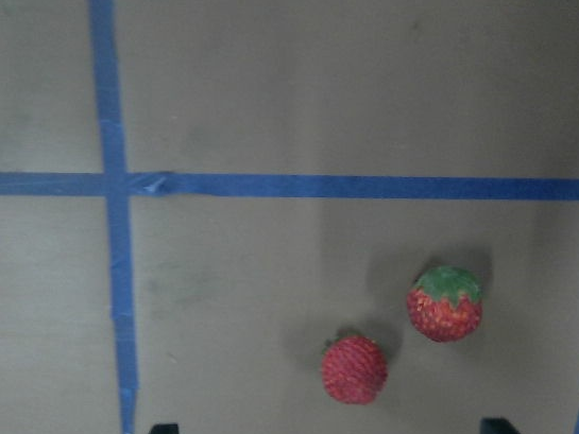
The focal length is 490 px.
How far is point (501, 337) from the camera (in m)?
0.242
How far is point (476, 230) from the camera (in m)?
0.225
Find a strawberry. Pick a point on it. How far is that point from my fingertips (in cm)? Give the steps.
Where the fingertips would meet: pixel (326, 431), depth ≈ 16.0 cm
Strawberry: pixel (444, 299), depth ≈ 20.7 cm
Ahead = object depth - fingertip depth = 20.7 - 16.0 = 4.7 cm
Right of the fingertips ≈ 5.3 cm
Down from the fingertips ≈ -3.9 cm
Straight-line distance = √(ahead² + right² + down²) = √(4.7² + 5.3² + (-3.9)²) = 8.1 cm
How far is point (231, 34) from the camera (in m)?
0.195
